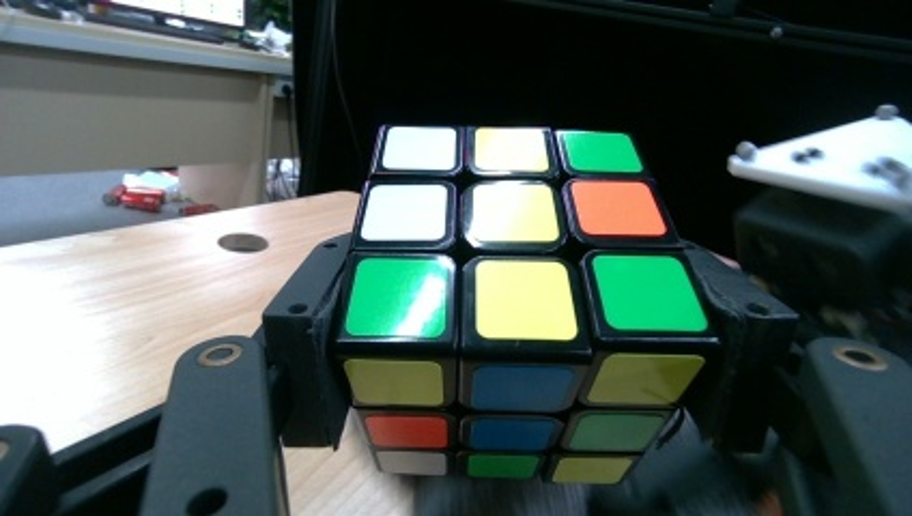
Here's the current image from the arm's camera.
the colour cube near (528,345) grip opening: 6.3 centimetres
